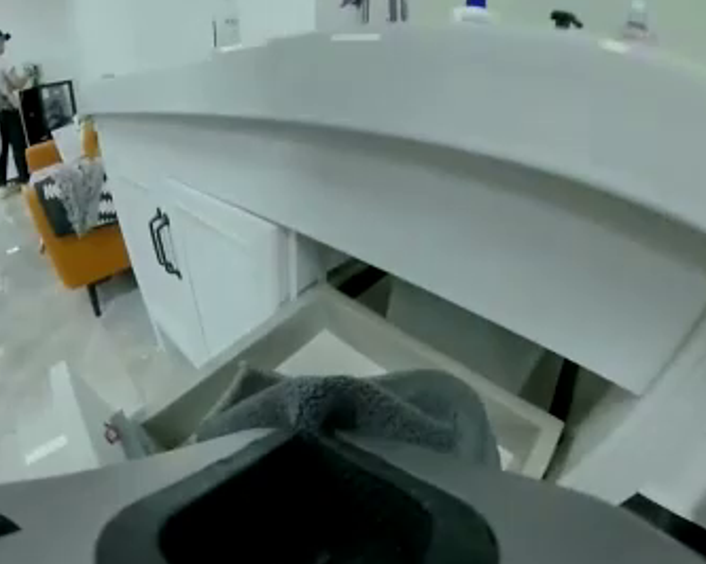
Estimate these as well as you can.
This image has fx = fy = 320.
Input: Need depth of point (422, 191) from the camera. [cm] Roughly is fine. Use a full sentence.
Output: In this image, the depth of point (422, 191) is roughly 18 cm.
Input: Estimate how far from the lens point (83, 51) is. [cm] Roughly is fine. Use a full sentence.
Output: Relative to the camera, point (83, 51) sits at a depth of 173 cm.
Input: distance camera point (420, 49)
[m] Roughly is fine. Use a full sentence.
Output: The depth of point (420, 49) is 0.11 m.
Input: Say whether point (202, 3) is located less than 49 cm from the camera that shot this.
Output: no
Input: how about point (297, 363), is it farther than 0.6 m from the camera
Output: no
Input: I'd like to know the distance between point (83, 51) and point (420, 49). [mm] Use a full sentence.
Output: The 3D distance between point (83, 51) and point (420, 49) comes to 3290 mm.
